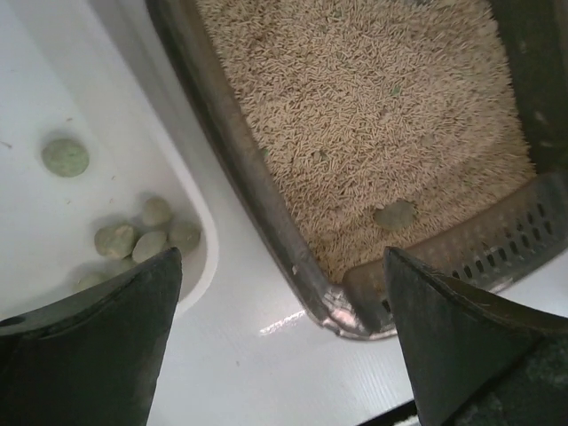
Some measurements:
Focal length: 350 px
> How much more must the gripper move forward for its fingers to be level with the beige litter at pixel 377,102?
0.175 meters
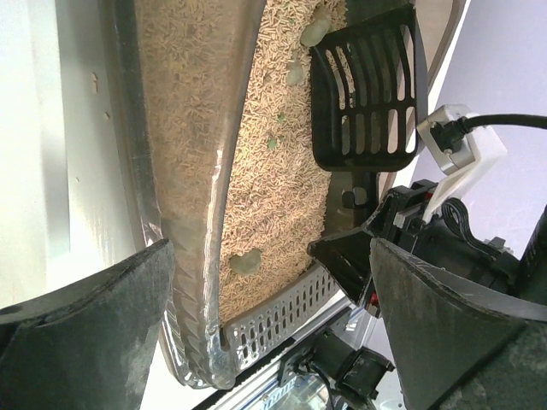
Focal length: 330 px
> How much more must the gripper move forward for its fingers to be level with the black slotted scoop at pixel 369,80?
0.162 meters
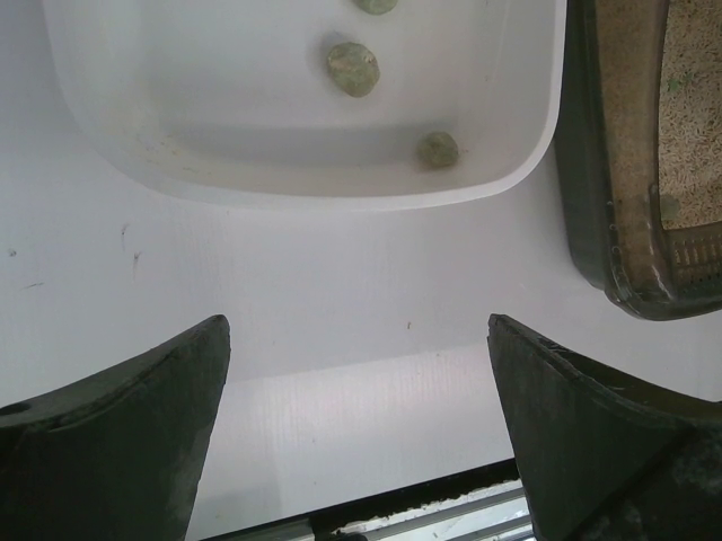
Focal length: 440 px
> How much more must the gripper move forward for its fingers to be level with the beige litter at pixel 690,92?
0.294 meters
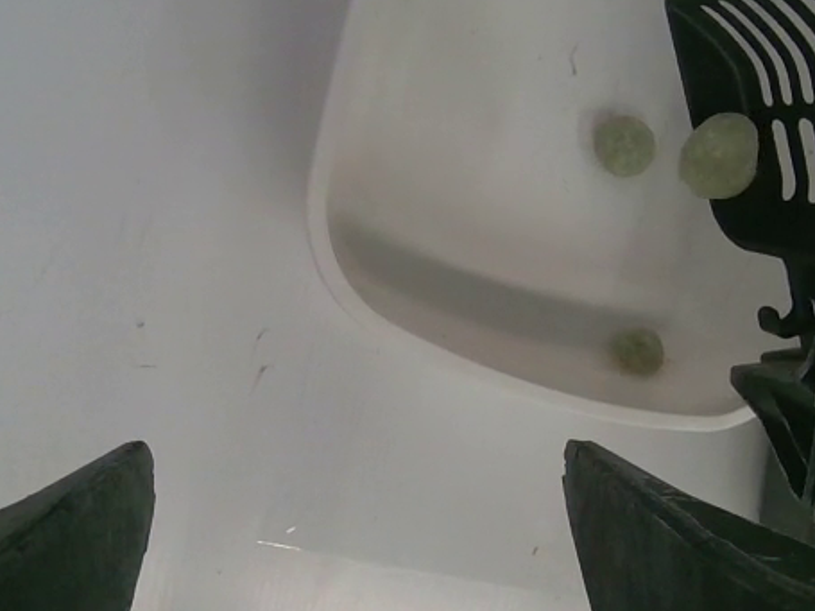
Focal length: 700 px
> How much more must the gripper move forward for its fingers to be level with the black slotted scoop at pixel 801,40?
0.174 meters
